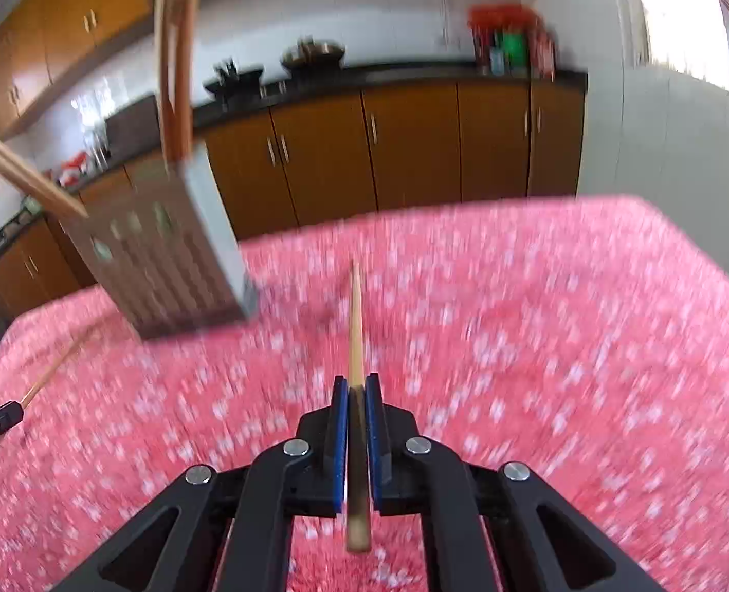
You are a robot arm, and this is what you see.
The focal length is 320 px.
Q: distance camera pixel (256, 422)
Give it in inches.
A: 7.4 inches
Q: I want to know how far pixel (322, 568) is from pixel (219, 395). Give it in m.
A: 0.142 metres
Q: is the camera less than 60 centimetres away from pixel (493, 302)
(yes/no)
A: Yes
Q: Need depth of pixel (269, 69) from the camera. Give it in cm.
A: 141.4 centimetres
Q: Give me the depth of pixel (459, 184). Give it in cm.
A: 144.0 centimetres
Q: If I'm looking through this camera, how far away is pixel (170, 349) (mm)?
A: 250 millimetres
